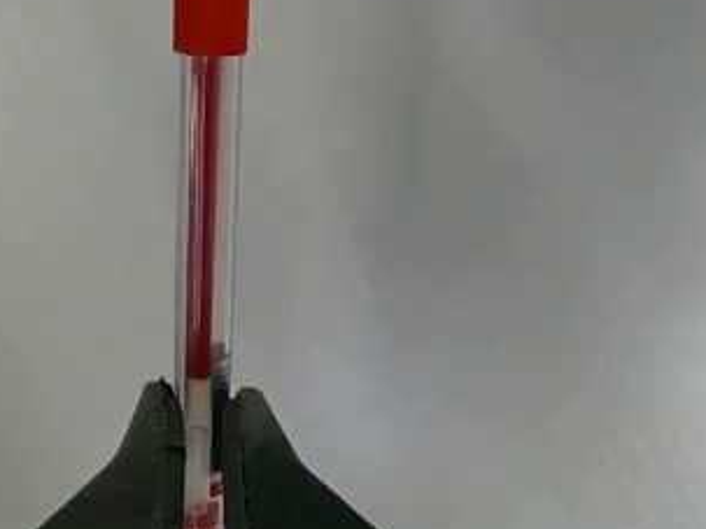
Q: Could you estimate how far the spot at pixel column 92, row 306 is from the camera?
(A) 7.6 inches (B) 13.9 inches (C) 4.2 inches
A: B
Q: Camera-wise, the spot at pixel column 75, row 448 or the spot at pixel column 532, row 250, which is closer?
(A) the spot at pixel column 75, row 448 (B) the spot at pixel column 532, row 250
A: B
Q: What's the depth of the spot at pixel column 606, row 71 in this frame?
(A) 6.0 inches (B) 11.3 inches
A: B
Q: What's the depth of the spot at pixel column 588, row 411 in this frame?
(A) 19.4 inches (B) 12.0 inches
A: B
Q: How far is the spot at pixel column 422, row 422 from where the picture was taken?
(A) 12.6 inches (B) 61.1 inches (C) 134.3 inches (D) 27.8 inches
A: A
